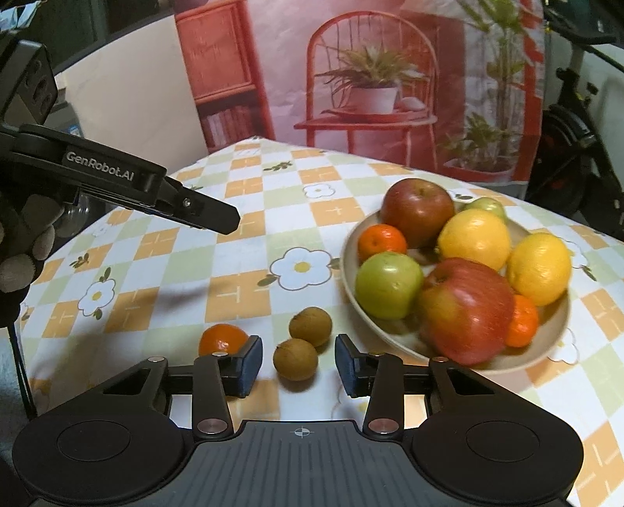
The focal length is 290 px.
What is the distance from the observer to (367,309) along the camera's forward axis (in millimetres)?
187

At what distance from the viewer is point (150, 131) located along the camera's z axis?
3.275 feet

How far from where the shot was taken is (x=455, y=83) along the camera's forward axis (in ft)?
2.24

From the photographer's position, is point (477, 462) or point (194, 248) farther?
point (194, 248)

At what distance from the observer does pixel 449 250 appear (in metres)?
0.19

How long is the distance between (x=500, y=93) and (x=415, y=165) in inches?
17.53

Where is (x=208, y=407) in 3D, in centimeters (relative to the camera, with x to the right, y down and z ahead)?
(-2.3, 3.3, 6.5)

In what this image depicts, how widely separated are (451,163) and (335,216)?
0.82 metres

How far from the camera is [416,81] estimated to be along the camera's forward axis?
0.69m

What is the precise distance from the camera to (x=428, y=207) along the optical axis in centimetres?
21.2

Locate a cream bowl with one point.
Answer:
(554, 343)

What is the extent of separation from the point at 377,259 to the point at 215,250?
0.582 ft

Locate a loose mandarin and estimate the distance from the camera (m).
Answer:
(222,337), 0.172 m

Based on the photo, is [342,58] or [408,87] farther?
[408,87]

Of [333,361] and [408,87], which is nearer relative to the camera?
[333,361]

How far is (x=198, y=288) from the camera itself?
0.26 meters

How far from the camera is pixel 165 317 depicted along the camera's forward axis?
0.23 m

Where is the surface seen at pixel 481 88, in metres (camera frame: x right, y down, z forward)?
(0.607, -0.617, 0.681)

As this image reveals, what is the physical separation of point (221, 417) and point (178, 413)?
5.35 inches
